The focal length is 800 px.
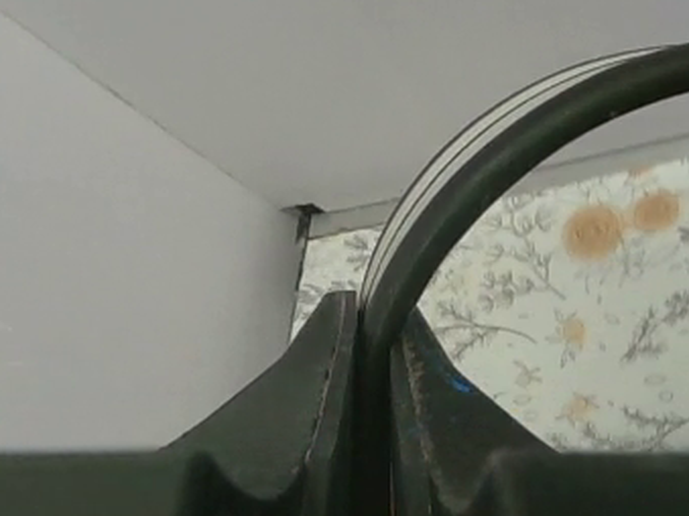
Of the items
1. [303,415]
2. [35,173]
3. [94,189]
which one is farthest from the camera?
[94,189]

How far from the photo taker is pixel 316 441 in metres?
0.09

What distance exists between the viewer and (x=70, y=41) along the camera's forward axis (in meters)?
0.52

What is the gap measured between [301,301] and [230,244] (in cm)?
7.2

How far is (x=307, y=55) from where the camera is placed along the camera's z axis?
0.50m

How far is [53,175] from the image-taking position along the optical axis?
514 mm

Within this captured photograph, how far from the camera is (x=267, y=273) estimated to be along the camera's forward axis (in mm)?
661

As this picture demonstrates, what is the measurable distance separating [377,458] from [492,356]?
0.39 meters

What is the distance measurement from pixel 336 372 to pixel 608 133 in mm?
453

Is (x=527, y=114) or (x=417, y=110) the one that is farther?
(x=417, y=110)

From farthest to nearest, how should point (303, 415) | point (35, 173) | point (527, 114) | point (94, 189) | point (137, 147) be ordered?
point (137, 147) > point (94, 189) > point (35, 173) > point (527, 114) > point (303, 415)

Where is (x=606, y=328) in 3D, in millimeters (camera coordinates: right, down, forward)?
(154, 41, 463)

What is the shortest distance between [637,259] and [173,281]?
0.32 meters

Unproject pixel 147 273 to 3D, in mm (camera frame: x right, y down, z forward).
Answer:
(-137, 10, 563)

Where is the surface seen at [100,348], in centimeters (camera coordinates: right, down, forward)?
(-15.6, 5.7, 52.2)

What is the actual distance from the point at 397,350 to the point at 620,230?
400 mm

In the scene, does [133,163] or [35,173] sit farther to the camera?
[133,163]

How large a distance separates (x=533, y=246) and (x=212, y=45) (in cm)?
24.5

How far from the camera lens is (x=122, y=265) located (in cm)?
54.8

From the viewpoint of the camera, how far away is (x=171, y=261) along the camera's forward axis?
0.58 meters

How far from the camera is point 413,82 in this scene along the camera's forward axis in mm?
511

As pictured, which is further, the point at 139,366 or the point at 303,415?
the point at 139,366

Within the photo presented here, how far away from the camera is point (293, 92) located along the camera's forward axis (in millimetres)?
539
